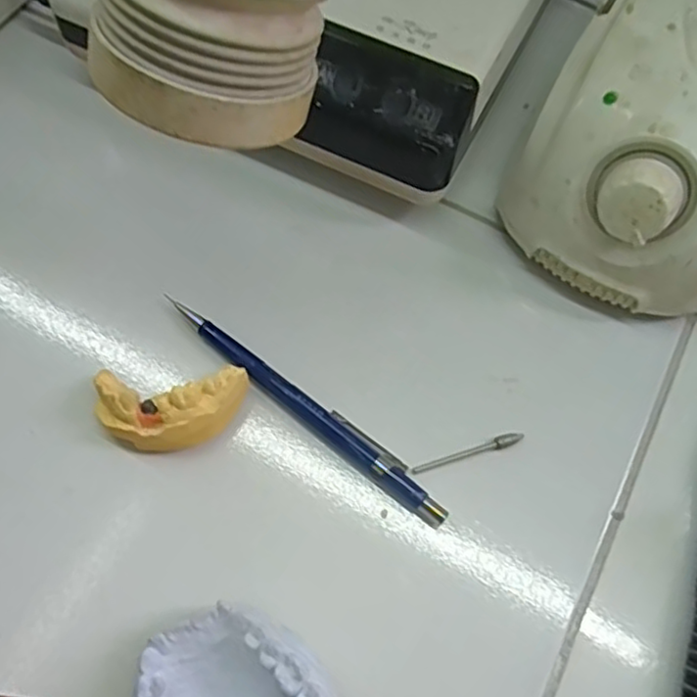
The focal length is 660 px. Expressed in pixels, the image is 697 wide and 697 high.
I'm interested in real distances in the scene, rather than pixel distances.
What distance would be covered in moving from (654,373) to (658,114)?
4.04 inches

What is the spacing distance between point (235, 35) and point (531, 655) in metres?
0.216

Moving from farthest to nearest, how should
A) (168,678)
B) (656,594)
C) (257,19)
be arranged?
1. (656,594)
2. (168,678)
3. (257,19)

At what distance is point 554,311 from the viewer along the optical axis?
11.12 inches

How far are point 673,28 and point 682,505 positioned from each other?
6.94 inches

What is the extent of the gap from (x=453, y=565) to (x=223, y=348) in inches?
4.79

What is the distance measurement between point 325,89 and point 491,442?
152mm

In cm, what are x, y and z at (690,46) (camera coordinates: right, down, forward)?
(12.3, -10.9, 23.9)

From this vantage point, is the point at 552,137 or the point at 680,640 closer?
the point at 680,640

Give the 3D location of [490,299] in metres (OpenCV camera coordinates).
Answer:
(0.061, -0.021, 0.286)

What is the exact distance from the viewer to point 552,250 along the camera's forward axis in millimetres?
272

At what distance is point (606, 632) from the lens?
0.233 meters

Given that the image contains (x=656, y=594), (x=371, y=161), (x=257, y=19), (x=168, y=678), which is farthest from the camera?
(x=371, y=161)

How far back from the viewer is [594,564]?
0.244 meters

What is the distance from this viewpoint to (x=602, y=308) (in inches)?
11.14

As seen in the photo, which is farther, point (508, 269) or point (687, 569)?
point (508, 269)

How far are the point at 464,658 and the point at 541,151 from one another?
192mm

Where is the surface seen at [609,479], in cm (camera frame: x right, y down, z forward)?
(10.1, 5.1, 25.6)

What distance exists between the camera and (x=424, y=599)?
0.783ft

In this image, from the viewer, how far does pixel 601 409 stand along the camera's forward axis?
0.268 metres

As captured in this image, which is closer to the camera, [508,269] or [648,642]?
[648,642]

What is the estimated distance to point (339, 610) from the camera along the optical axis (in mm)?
239

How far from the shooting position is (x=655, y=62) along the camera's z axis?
0.240m
